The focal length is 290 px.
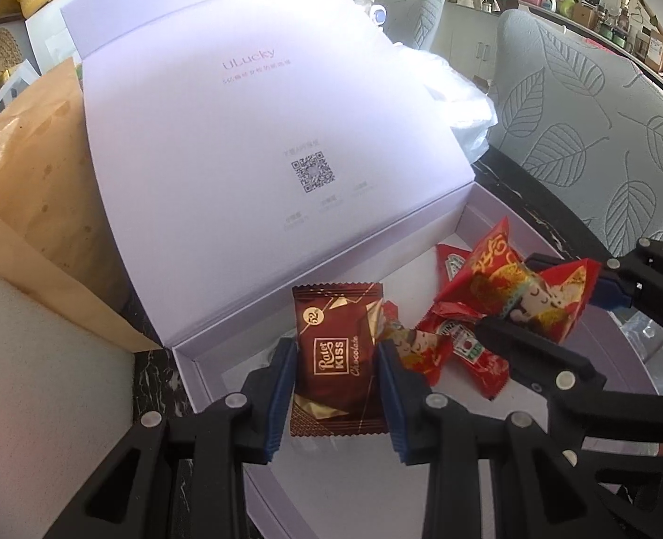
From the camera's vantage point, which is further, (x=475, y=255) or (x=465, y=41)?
(x=465, y=41)

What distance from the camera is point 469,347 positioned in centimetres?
16.4

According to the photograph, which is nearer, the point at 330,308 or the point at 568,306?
the point at 568,306

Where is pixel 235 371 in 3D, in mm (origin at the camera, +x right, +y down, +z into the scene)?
(-63, 66, 171)

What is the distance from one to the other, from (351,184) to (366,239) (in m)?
0.032

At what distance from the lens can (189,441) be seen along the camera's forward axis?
62mm

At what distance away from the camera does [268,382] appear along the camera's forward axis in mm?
88

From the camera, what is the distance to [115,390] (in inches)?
5.87

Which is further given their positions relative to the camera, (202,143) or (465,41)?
(465,41)

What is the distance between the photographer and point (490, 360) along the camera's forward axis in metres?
0.157

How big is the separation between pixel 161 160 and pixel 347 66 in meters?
0.130

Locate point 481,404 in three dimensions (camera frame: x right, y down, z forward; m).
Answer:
(0.095, 0.086, 0.150)

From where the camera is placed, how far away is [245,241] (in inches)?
5.44

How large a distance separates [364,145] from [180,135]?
0.346ft

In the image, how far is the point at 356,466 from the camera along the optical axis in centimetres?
13.8

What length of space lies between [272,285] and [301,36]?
0.552 ft

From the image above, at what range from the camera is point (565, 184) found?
31.4cm
